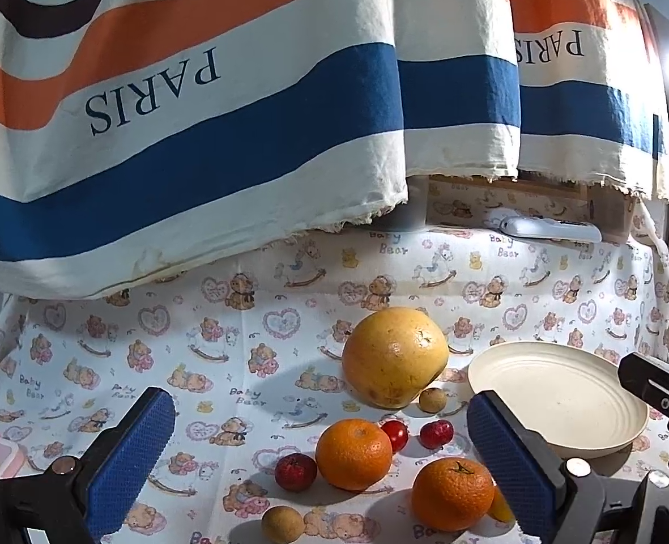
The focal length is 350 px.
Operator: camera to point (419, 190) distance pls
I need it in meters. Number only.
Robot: 0.341
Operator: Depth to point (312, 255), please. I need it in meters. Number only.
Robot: 0.321
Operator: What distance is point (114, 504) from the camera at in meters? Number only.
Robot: 0.055
